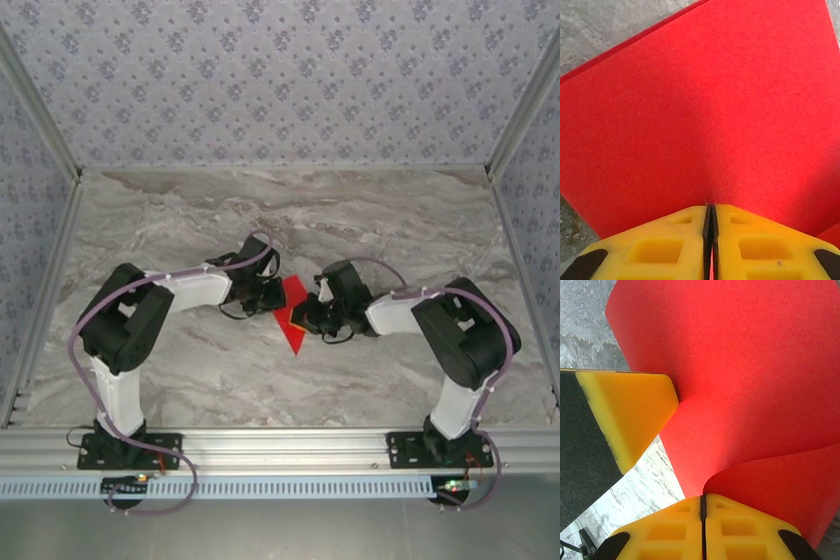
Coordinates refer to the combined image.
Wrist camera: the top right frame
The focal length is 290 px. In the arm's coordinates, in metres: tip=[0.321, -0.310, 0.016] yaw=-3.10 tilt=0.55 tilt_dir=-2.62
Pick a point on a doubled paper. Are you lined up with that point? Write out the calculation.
Doubled paper: at (710, 94)
Where the gripper would land: (710, 220)
Error right in the image ≈ -0.002 m
Error up in the image ≈ 0.041 m
Image right, in the arm's axes = (cos(yaw), sin(yaw)) = (cos(-3.10), sin(-3.10)) = (-0.999, -0.042)
Image up, in the arm's axes = (-sin(yaw), cos(yaw)) = (0.042, -0.999)
Move = error right × image right + error up × image up = -0.002 × (-0.999, -0.042) + 0.041 × (0.042, -0.999) = (0.004, -0.041) m
Target = tip + move = (0.321, -0.310) + (0.004, -0.041) = (0.325, -0.351) m
Distance to move = √(0.004² + (-0.041)²) = 0.041 m
Lined up (within 0.02 m)? 0.041 ≥ 0.02, so no
